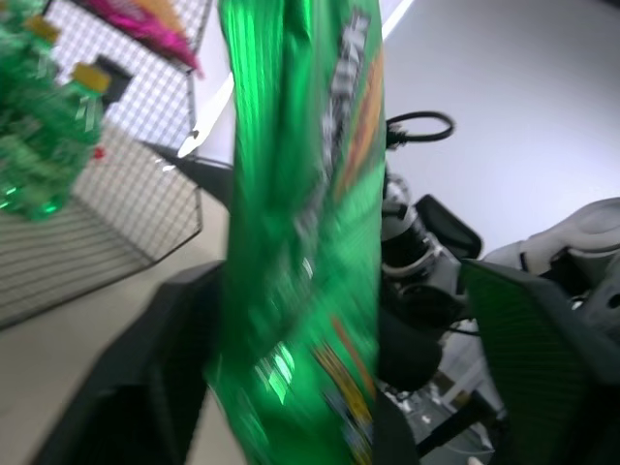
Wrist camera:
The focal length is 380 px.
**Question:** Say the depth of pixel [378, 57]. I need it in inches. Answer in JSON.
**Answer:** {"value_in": 4.1}

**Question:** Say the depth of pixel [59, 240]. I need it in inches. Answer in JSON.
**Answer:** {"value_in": 14.4}

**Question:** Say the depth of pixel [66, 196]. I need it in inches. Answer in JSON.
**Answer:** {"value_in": 14.7}

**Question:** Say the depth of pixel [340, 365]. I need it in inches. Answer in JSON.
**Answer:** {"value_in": 3.4}

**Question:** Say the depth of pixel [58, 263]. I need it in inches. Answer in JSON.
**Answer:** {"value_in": 13.4}

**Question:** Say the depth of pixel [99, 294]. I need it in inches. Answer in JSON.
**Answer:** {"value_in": 13.4}

